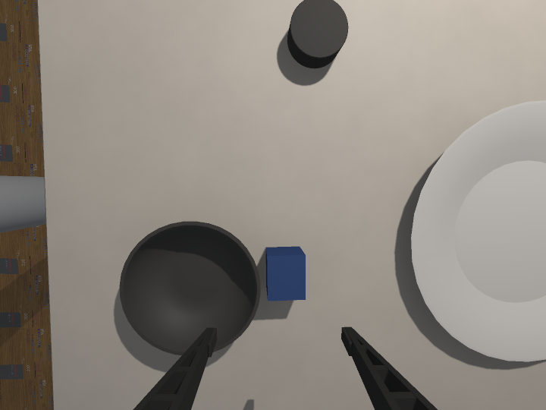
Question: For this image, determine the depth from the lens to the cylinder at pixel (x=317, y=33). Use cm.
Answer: 23 cm

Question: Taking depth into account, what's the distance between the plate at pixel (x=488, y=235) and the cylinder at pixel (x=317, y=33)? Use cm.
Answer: 25 cm

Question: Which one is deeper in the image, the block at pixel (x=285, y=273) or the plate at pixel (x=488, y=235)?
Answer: The plate

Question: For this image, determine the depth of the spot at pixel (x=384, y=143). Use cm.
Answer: 26 cm

